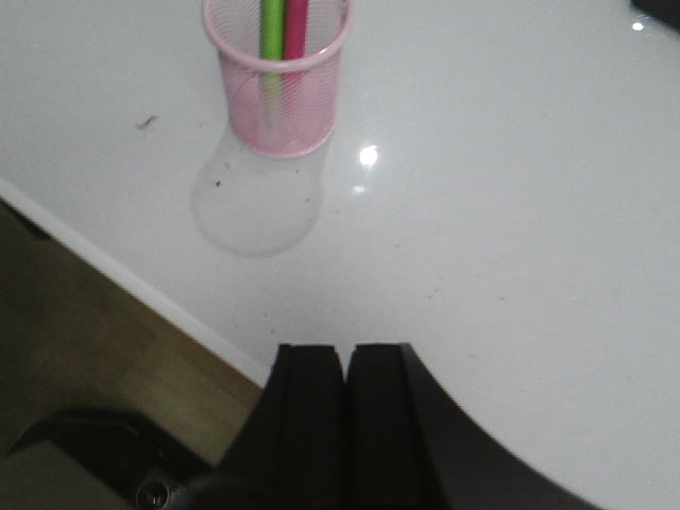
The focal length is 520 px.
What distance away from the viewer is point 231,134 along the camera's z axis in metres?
0.40

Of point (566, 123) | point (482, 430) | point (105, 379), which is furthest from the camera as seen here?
point (105, 379)

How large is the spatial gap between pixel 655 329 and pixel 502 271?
0.344 ft

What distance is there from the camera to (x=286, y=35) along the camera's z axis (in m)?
0.34

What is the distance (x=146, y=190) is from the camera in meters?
0.37

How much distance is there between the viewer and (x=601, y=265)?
36.8 cm

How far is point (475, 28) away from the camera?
0.45 m

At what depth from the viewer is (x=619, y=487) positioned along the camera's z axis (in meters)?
0.31

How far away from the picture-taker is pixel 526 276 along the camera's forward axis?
1.189ft

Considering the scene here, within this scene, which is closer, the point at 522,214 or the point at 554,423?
the point at 554,423

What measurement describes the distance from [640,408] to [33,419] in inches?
42.80

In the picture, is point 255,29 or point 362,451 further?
point 255,29

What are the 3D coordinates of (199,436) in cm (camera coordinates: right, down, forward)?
(-27.1, 38.2, 104.1)

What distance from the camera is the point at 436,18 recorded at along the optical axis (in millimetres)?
451

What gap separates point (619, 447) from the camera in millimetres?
321

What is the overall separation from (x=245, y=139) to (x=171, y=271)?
109 millimetres

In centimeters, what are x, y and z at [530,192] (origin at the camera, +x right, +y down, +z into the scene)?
(14.4, -3.7, 38.9)

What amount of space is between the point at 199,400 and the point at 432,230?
33.27 inches

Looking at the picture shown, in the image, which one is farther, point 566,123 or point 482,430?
point 566,123

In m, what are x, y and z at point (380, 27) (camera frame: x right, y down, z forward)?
(0.038, -0.182, 0.444)

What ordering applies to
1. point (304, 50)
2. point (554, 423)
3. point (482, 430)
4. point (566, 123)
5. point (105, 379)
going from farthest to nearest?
1. point (105, 379)
2. point (566, 123)
3. point (304, 50)
4. point (554, 423)
5. point (482, 430)

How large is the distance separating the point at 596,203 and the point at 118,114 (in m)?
0.36

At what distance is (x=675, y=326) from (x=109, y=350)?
40.89 inches
